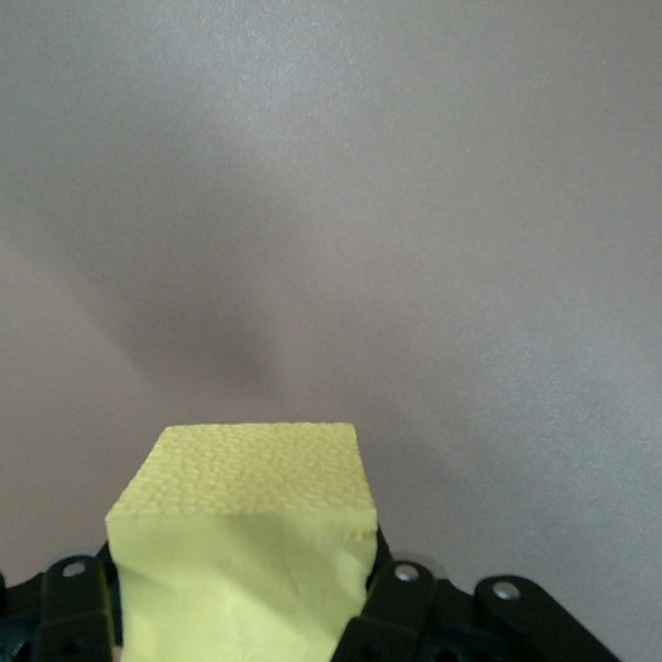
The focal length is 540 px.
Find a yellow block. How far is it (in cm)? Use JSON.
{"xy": [243, 524], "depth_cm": 11.6}
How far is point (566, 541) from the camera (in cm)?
27.4
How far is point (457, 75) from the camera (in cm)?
22.8
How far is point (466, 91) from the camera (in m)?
0.230
